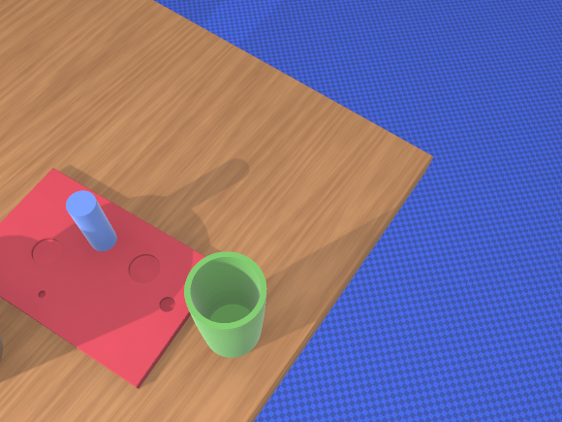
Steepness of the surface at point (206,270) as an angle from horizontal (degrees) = 89
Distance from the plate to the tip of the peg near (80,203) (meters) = 0.059
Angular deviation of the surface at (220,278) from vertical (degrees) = 2
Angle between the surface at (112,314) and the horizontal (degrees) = 0
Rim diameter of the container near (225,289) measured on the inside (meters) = 0.043
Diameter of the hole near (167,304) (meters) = 0.012
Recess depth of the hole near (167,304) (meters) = 0.004
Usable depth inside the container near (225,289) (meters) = 0.084
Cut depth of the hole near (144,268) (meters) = 0.003
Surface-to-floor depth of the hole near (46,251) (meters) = 0.003
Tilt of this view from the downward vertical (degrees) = 29
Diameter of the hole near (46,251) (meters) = 0.023
